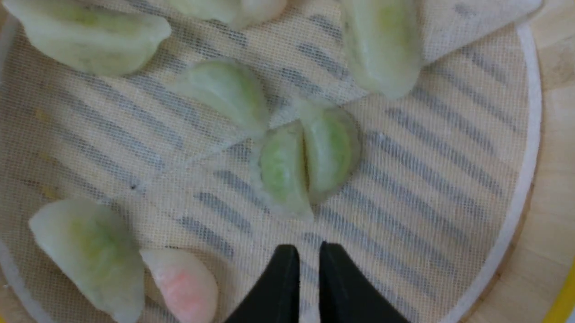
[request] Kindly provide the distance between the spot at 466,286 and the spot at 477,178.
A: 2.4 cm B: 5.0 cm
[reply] B
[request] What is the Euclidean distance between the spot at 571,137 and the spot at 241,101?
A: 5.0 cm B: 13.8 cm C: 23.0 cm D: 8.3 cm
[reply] B
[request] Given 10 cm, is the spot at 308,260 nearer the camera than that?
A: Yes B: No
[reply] B
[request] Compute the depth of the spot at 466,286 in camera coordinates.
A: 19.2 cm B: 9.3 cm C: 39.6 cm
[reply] A
